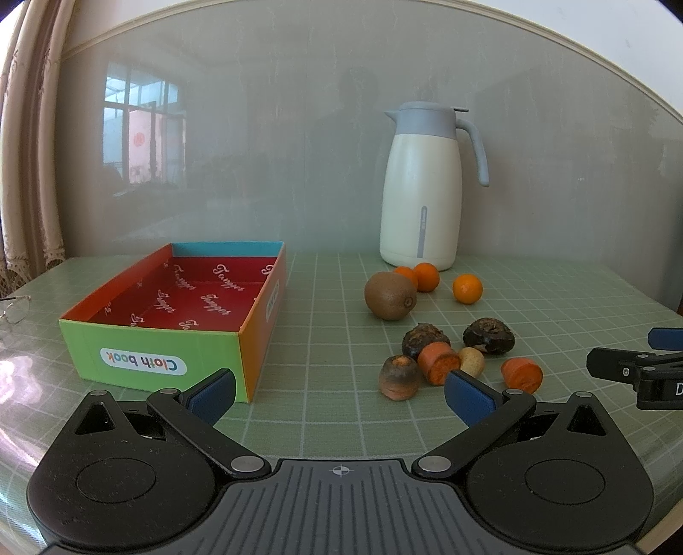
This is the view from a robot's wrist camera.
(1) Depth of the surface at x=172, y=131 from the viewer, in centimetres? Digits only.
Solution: 51.0
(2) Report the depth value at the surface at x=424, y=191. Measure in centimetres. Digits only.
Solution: 44.6
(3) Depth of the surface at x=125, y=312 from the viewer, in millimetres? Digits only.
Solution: 290
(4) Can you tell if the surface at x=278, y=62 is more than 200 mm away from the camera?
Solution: Yes
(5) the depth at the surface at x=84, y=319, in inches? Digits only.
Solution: 8.6
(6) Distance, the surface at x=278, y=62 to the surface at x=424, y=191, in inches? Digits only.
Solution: 14.6
